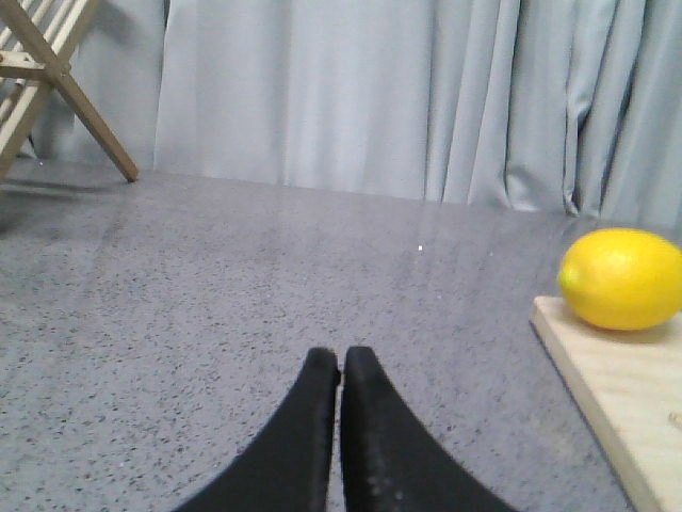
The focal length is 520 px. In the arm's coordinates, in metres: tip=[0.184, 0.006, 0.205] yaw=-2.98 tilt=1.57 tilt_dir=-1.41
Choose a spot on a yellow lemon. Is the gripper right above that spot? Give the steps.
Yellow lemon: pixel (621, 277)
Spot straight below the gripper: below the picture
Gap right in the picture ≈ 0.176 m
Gap up in the picture ≈ 0.191 m
Picture right, in the arm's axes = (cos(yaw), sin(yaw)) = (cos(-2.98), sin(-2.98)) = (-0.987, -0.161)
Picture up, in the arm's axes = (-sin(yaw), cos(yaw)) = (0.161, -0.987)
Move = gap right * picture right + gap up * picture up = 0.176 * (-0.987, -0.161) + 0.191 * (0.161, -0.987) = (-0.143, -0.217) m
New position = tip + move = (0.184, 0.006) + (-0.143, -0.217) = (0.041, -0.211) m
Length of the move = sqrt((-0.143)^2 + (-0.217)^2) = 0.260 m
Lined up (within 0.02 m)? 0.260 >= 0.02, so no
